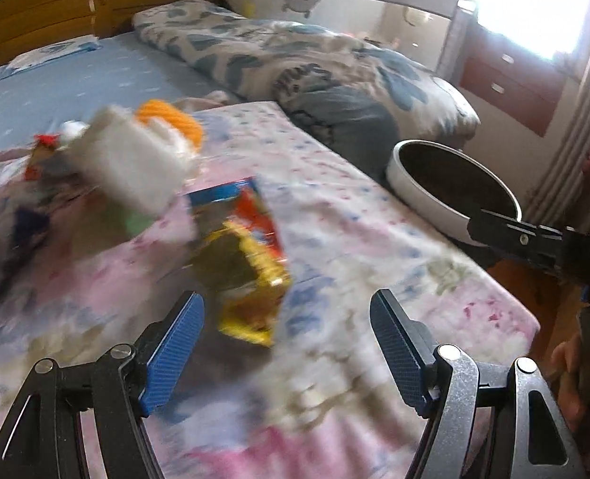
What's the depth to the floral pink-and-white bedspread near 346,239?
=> 252 mm
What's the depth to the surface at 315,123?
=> 506 mm
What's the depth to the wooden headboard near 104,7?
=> 1198 mm
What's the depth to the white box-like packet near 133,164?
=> 167 mm
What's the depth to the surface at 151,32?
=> 1129 mm
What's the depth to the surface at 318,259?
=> 233 mm
